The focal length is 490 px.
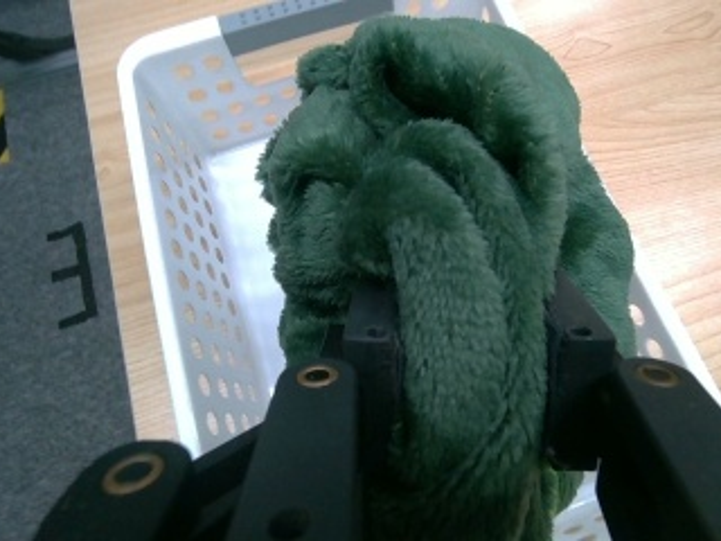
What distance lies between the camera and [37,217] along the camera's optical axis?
0.996 meters

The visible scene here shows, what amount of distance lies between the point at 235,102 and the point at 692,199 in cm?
25.0

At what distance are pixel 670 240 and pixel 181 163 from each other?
0.829 feet

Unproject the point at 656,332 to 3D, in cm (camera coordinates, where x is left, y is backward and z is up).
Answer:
(-10.7, -16.7, -2.2)

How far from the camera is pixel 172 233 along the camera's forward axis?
0.667 feet

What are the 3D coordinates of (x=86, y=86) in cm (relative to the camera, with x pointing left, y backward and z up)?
(16.6, -31.4, 11.2)

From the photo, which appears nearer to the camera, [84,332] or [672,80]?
[672,80]

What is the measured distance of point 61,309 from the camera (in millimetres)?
931

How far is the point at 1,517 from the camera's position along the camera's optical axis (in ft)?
2.730

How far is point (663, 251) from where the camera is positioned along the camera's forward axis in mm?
244

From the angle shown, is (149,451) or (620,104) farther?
(620,104)

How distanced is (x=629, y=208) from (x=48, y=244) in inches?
40.45

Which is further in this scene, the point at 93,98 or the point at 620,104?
the point at 93,98

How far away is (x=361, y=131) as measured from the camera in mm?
88

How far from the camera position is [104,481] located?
2.33 inches

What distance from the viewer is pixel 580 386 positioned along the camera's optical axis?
2.79 inches

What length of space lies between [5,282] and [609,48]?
1.059 meters
